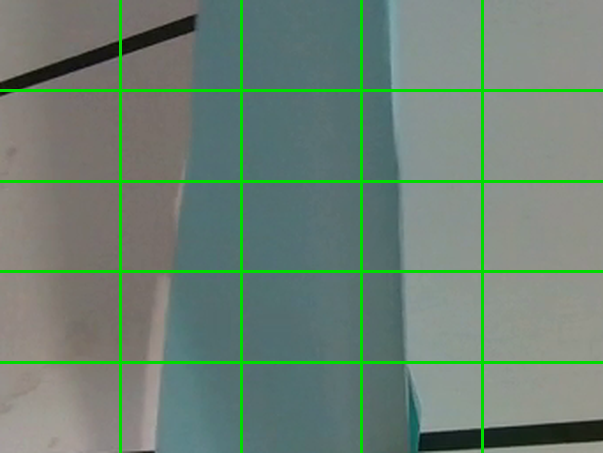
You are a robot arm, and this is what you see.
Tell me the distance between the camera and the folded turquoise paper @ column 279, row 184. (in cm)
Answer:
Roughly 15.2 cm.
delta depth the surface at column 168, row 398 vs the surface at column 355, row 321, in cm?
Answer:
I'd say 2.3 cm.
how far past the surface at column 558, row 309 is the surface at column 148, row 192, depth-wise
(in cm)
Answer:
Around 4.5 cm deeper.
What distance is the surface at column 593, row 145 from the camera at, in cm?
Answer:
The camera is 12.5 cm from the surface at column 593, row 145.
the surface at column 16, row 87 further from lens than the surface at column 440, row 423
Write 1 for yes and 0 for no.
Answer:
1
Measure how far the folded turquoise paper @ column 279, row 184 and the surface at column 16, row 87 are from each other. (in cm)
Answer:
Around 8.6 cm.
